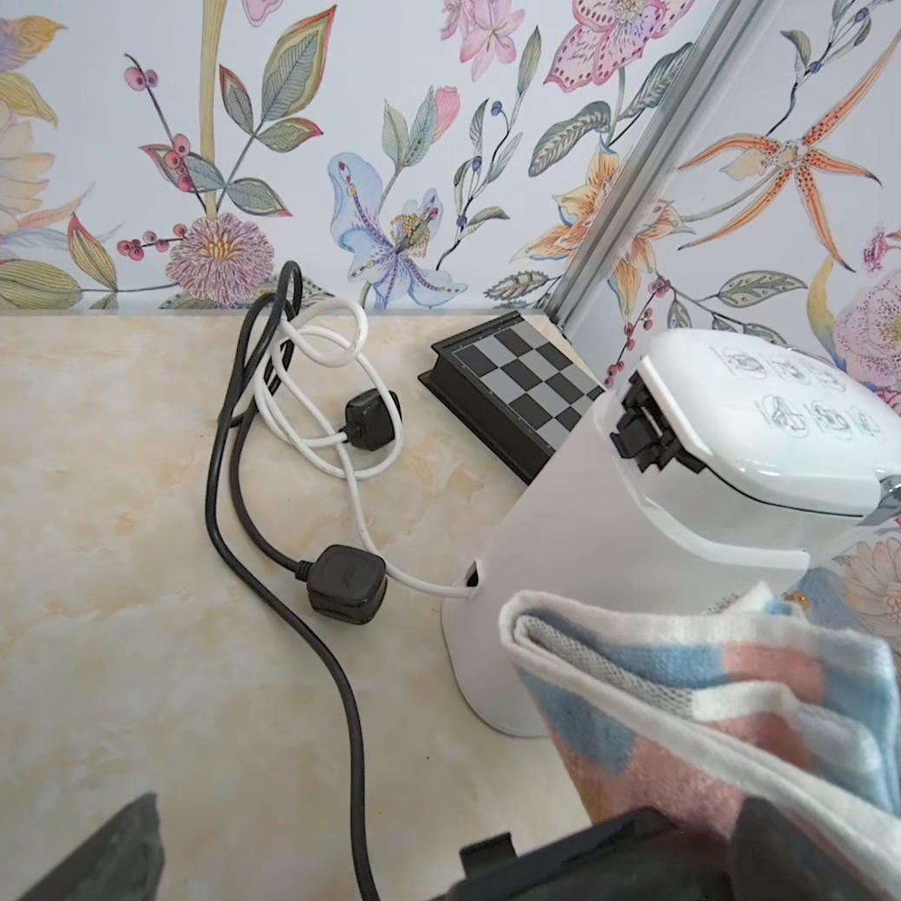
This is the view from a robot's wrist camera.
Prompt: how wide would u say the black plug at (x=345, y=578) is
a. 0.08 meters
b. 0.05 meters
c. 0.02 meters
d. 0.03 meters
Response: b

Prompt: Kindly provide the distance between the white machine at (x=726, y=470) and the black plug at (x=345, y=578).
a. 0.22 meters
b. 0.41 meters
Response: a

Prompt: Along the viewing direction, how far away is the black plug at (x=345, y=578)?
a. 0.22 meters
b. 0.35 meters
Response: b

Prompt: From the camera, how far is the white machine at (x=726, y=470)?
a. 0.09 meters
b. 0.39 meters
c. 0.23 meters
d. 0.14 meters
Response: c

